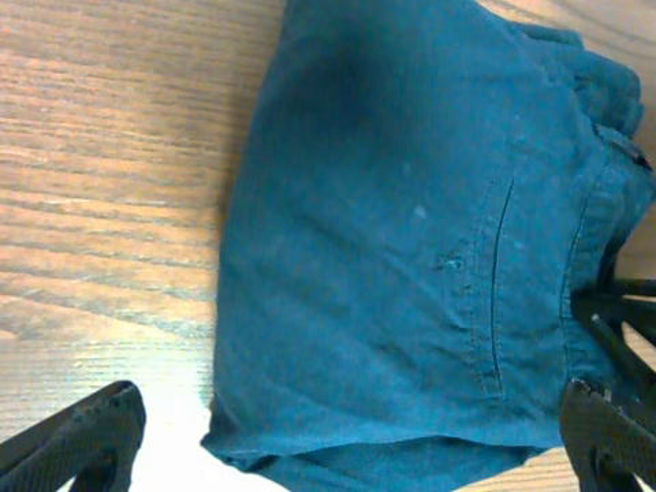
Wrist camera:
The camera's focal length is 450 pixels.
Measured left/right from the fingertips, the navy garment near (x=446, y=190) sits 4.9 cm to the right.
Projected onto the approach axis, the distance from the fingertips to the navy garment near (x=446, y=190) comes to 15.1 cm.
